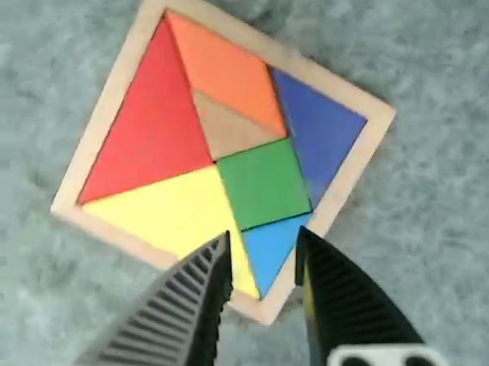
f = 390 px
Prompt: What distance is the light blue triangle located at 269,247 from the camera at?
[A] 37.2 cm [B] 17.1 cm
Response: [B] 17.1 cm

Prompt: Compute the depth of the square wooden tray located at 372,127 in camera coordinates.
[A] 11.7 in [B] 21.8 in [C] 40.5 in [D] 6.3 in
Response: [D] 6.3 in

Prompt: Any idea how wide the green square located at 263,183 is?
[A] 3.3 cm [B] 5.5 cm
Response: [A] 3.3 cm

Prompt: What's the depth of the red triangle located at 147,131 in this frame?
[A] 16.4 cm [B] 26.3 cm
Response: [A] 16.4 cm

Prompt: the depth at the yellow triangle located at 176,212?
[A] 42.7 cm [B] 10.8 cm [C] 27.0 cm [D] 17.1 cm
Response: [D] 17.1 cm

